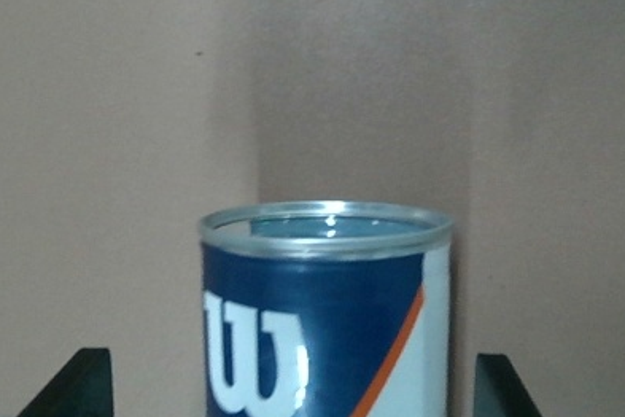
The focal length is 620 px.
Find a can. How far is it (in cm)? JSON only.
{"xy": [325, 292], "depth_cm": 15.3}
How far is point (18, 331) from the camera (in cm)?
24.5
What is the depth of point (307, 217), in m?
0.22
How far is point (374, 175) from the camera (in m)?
0.22
